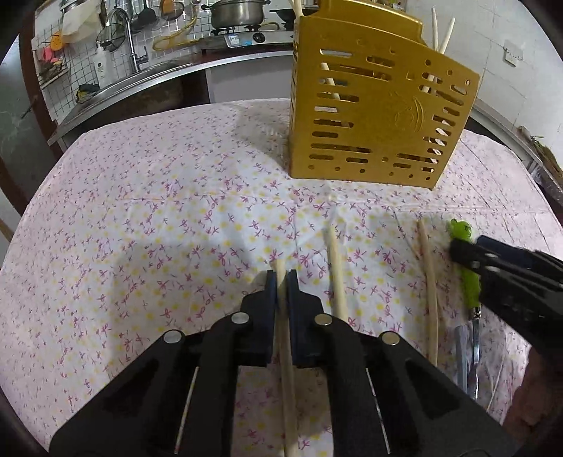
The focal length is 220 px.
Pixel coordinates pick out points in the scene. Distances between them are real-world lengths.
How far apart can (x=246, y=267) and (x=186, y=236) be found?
0.159 ft

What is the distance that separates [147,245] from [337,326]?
0.437ft

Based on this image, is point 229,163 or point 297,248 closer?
point 297,248

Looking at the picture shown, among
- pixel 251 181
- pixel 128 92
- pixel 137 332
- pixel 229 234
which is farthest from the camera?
pixel 128 92

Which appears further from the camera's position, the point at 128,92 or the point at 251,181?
the point at 128,92

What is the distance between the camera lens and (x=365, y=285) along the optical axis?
121 millimetres

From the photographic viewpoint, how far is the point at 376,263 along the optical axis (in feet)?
0.43

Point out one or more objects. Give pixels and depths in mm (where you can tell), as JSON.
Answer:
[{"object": "steel sink", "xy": [140, 79]}, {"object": "flowered tablecloth", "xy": [158, 210], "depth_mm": 153}, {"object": "tall faucet", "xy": [128, 38]}, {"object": "wire rack", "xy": [54, 70]}, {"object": "steel pot", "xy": [237, 14]}, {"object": "gas stove", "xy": [242, 31]}]

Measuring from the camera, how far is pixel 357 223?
0.493ft

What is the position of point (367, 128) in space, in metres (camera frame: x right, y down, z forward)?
(0.064, -0.071, 0.142)

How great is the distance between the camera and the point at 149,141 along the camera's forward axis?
0.725 ft

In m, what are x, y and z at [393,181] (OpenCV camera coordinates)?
(0.104, -0.040, 0.180)

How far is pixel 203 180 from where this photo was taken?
171mm

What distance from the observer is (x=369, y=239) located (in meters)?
0.14

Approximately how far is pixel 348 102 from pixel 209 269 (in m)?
0.14

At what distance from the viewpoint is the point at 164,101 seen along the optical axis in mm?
637

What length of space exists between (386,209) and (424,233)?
0.04 meters

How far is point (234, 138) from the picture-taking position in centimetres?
21.2
